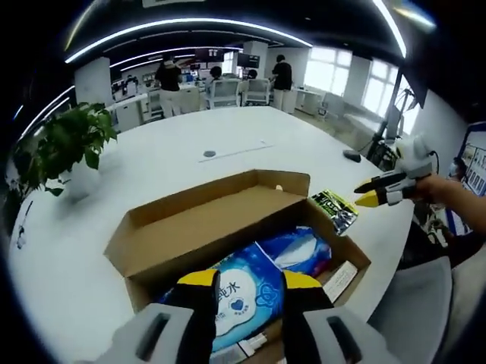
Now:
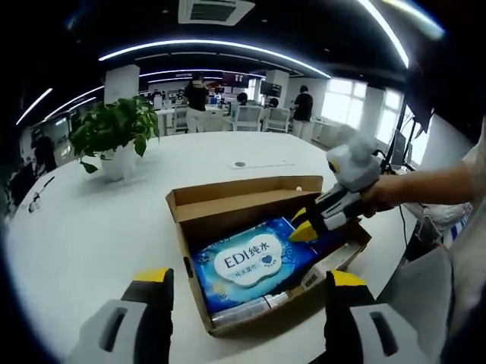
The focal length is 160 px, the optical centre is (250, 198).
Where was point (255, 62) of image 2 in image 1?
[230, 35]
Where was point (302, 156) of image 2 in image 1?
[284, 133]
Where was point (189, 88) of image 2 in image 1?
[160, 70]
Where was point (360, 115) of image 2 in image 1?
[345, 83]
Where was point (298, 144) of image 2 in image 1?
[279, 119]
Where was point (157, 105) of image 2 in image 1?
[131, 91]
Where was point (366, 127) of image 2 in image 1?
[352, 95]
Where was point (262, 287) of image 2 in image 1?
[235, 334]
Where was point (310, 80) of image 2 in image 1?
[290, 49]
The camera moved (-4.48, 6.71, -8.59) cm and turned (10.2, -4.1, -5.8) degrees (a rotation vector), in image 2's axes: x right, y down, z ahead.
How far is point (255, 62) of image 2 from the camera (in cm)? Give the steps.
Match in image 1: (230, 35)
Lens distortion: too large to triangulate
Depth ~ 404.6 cm
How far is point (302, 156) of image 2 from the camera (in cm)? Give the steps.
Match in image 1: (284, 133)
Lens distortion: too large to triangulate
Depth ~ 80.4 cm
